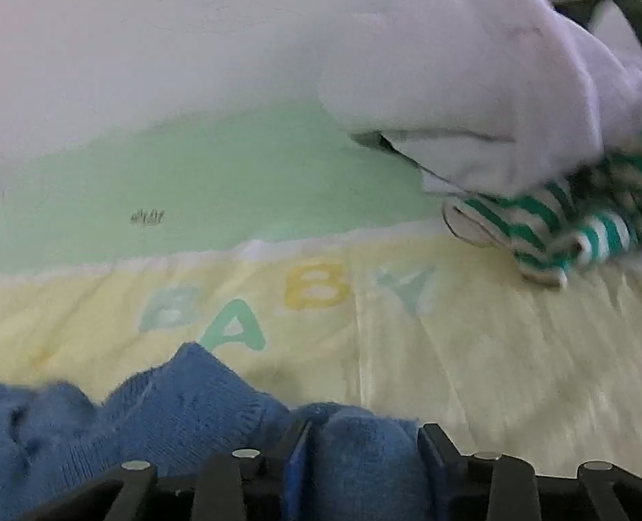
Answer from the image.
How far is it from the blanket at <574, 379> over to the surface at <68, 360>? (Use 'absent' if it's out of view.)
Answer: 0.256 metres
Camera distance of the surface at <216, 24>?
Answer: 0.432 metres
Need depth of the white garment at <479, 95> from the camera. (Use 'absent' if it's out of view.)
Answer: 0.266 metres
